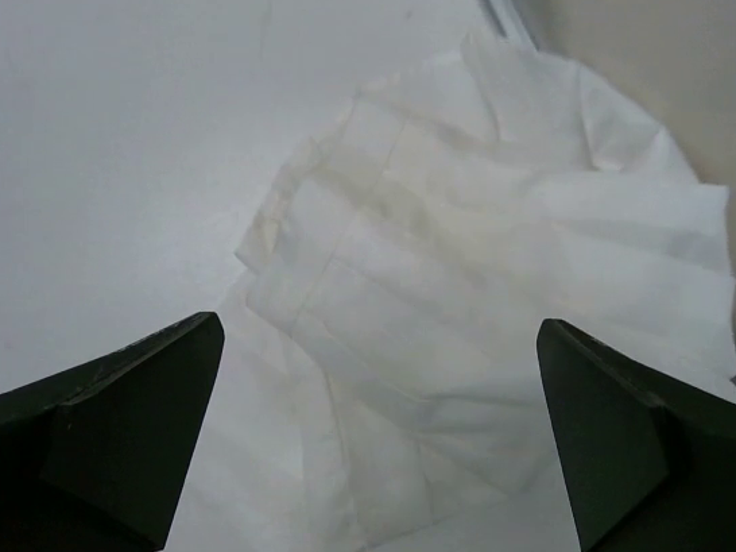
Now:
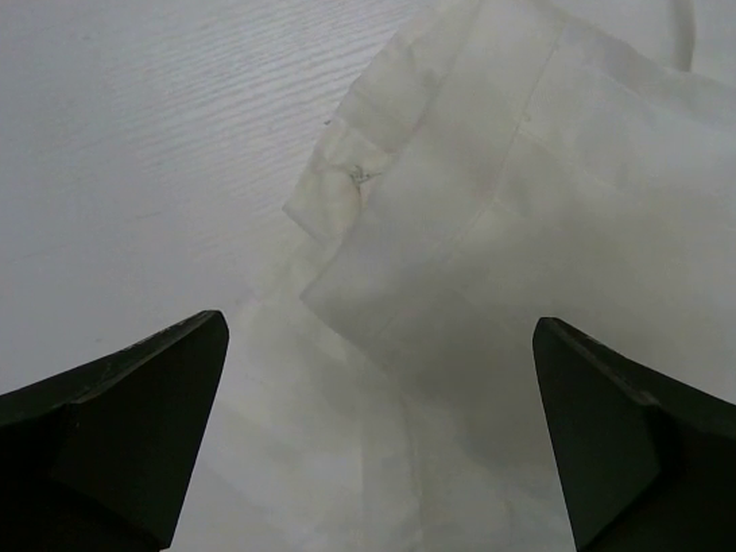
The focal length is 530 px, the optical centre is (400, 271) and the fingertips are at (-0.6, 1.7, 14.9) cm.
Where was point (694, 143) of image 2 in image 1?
[495, 175]
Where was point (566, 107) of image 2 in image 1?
[412, 161]
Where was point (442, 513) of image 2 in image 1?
[372, 501]
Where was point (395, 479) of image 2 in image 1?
[330, 466]
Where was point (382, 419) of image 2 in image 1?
[314, 409]
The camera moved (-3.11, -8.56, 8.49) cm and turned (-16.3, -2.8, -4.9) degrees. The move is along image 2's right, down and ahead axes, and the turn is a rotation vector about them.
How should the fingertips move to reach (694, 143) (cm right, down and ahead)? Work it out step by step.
Same point in image 1: (495, 175)
Lens distortion: small
Corrected for the turn = (495, 175) rotated by (16.3, 2.8, 4.9) degrees = (549, 15)
Parallax in x = 549 − 694 = -145 px
Pixels from centre = 549 − 400 = 149 px
Depth = (focal length × move right − pixels from centre × move ahead) ÷ parallax = (530 × (-3.11) − 149 × 8.49) ÷ (-145) = (-1648.3 − 1265.01) ÷ (-145) = -2913.31 ÷ (-145) = 20.1 cm
Right of the camera ≈ 11.3 cm
Down from the camera ≈ -4.9 cm
Offset = (right, down, depth) − fingertips = (11.3, -4.9, 20.1) − (-0.6, 1.7, 14.9) = (11.9, -6.6, 5.2) cm
If I closed now, would that point be between the fingertips? no
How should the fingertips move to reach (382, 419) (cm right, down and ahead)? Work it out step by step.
Same point in image 1: (314, 409)
Lens distortion: small
Corrected for the turn = (314, 409) rotated by (16.3, 2.8, 4.9) degrees = (338, 249)
Parallax in y = 249 − 419 = -170 px
Pixels from centre = 249 − 271 = -22 px
Depth = (focal length × move down − pixels from centre × move ahead) ÷ parallax = (530 × (-8.56) − (-22) × 8.49) ÷ (-170) = (-4536.8 − (-186.78)) ÷ (-170) = -4350.02 ÷ (-170) = 25.6 cm
Right of the camera = (x − centre x) × depth ÷ focal length = (382 − 400) × 25.6 ÷ 530 = -0.9 cm
Down from the camera = (y − centre y) × depth ÷ focal length = (419 − 271) × 25.6 ÷ 530 = 7.1 cm
Offset = (right, down, depth) − fingertips = (-0.9, 7.1, 25.6) − (-0.6, 1.7, 14.9) = (-0.3, 5.4, 10.7) cm
If I closed now, would that point be between the fingertips? no
